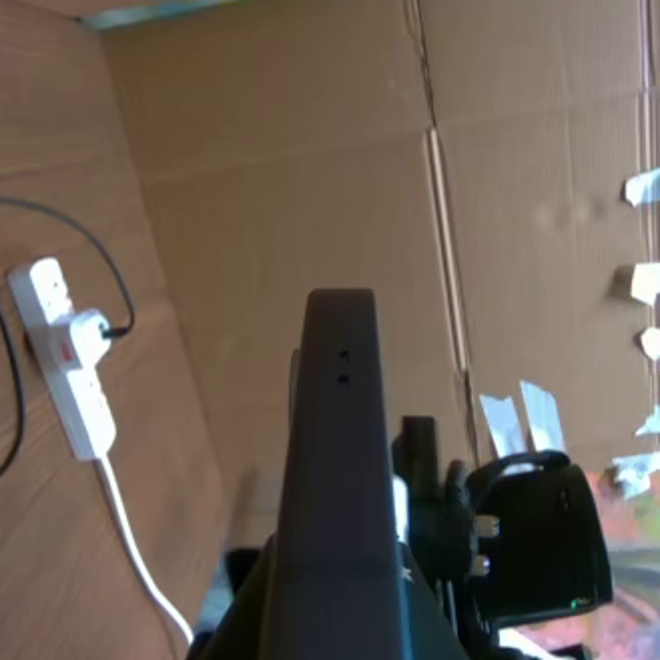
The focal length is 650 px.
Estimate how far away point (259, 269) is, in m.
1.00
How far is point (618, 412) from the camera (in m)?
1.06
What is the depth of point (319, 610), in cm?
6.6
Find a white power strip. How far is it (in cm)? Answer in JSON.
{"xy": [37, 283], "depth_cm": 60.7}
